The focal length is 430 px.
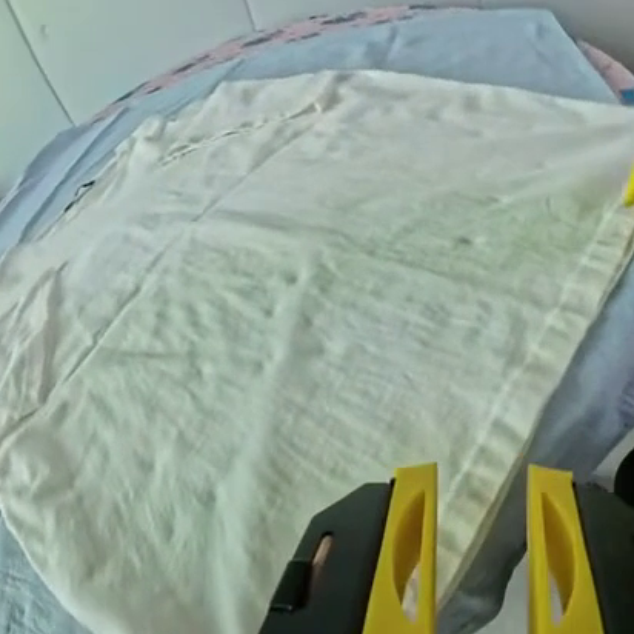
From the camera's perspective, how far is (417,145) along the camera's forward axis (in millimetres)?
522

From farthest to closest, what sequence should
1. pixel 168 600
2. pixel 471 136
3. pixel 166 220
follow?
1. pixel 166 220
2. pixel 471 136
3. pixel 168 600

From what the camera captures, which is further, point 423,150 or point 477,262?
point 423,150

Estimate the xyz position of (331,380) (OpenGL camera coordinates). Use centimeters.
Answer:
(1.1, -4.8, -33.5)

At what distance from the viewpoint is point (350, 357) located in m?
0.343

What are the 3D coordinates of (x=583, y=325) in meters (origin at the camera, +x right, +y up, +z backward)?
(0.193, 0.005, -0.286)

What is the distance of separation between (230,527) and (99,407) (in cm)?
22.2

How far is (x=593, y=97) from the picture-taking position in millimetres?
524

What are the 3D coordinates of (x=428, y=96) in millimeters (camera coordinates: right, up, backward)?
(132, 329, -612)

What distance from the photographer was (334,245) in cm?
43.7

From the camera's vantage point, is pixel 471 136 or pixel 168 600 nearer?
pixel 168 600

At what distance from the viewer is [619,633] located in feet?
0.152

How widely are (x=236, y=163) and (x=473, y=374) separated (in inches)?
19.25

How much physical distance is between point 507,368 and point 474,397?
0.033 metres

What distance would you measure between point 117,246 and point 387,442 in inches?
19.87

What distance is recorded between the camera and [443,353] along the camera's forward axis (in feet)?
1.033

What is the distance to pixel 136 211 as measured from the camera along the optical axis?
664 mm

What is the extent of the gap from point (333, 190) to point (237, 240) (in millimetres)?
115

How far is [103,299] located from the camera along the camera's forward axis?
547mm

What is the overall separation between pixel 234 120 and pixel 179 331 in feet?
1.542

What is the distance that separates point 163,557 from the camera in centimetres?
29.5

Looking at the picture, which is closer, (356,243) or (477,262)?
(477,262)

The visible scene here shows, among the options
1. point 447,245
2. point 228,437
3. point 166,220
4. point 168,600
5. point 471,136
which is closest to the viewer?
point 168,600
